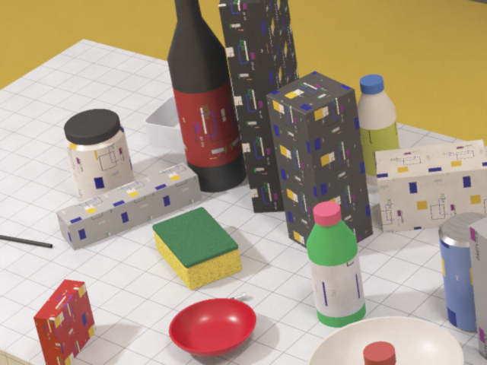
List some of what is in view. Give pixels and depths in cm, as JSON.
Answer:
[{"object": "box", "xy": [128, 205], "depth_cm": 209.3}]

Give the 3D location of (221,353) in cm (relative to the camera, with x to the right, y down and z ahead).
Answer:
(-2.4, 19.1, 182.7)

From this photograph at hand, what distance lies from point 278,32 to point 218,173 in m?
0.210

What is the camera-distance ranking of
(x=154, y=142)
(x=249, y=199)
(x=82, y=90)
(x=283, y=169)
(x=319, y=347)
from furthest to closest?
1. (x=82, y=90)
2. (x=154, y=142)
3. (x=249, y=199)
4. (x=283, y=169)
5. (x=319, y=347)

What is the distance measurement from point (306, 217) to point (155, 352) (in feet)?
0.836

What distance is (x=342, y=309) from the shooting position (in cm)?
184.9

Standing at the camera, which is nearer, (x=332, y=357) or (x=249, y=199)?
(x=332, y=357)

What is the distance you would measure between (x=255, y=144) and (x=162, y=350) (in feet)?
1.017

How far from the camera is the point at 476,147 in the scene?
6.571 ft

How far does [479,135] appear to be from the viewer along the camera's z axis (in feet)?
12.376

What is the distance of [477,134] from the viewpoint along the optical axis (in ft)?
12.398

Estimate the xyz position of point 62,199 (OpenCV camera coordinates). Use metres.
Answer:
(-0.243, 0.023, 2.196)

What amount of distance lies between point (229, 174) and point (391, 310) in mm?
364

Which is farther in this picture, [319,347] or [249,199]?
[249,199]

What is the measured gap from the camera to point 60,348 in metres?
1.856

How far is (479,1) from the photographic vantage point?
4.352 m

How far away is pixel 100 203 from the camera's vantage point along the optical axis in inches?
82.55

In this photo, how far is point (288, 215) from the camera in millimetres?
2008
